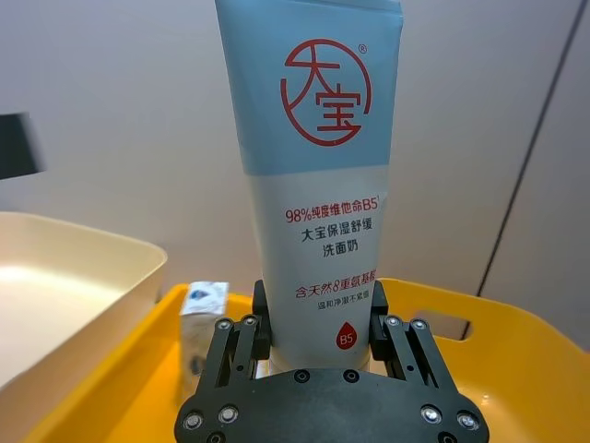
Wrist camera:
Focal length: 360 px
Between pixel (74,106) and the tube at (309,185), the lens is nearest to the tube at (309,185).
Between pixel (6,220) and pixel (345,365), the lens is nearest to pixel (345,365).
Between pixel (73,312) and pixel (229,377), the lens is nearest to pixel (229,377).
Between pixel (240,261) and pixel (329,166), the lens is nearest to pixel (329,166).
The tube at (309,185) and pixel (229,377) are 0.078 metres apart.
